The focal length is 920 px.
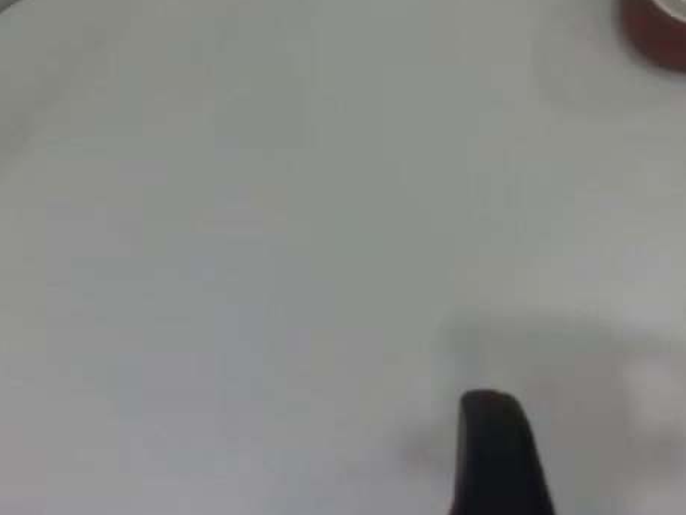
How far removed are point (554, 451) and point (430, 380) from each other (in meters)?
0.088

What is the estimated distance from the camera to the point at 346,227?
61.9 centimetres

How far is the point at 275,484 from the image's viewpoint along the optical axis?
614 mm

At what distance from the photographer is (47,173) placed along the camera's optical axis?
2.228 ft

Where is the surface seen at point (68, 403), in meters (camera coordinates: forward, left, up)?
(0.657, 0.195, -0.103)

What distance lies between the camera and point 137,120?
665mm

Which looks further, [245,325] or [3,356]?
[3,356]

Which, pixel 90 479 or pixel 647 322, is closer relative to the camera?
pixel 647 322

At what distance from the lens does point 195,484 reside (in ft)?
2.060

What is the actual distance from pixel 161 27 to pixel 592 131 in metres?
0.314

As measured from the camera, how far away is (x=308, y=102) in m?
0.634

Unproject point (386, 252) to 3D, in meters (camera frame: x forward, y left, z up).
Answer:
(0.610, -0.029, 0.003)

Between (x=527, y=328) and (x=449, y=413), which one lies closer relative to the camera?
(x=449, y=413)

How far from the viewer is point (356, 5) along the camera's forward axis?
2.072ft

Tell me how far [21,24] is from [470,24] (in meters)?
0.339

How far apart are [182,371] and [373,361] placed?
135 mm

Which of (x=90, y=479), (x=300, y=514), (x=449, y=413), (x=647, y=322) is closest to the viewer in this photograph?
(x=449, y=413)

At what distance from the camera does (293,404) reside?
61.6 centimetres

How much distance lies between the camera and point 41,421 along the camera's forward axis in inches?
26.04

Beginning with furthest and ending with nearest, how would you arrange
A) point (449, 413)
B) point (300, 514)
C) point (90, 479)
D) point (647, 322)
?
point (90, 479) > point (300, 514) > point (647, 322) > point (449, 413)

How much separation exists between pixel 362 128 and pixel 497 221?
11.2 centimetres

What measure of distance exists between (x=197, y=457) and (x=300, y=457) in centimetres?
7.3

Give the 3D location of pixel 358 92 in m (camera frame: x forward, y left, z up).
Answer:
(0.626, -0.010, 0.113)
